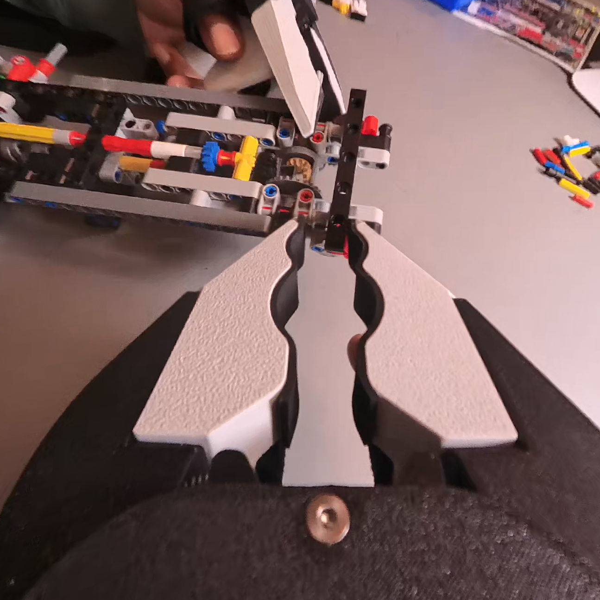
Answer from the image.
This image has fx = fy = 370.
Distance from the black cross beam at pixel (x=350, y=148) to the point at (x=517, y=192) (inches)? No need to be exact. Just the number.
7
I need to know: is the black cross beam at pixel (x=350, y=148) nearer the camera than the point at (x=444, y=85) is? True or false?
true
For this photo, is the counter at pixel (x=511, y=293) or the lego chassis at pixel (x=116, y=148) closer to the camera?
lego chassis
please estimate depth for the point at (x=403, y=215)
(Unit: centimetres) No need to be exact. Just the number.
24
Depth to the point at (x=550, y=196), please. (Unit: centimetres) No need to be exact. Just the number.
27
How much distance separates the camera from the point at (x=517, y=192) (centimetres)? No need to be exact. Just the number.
27
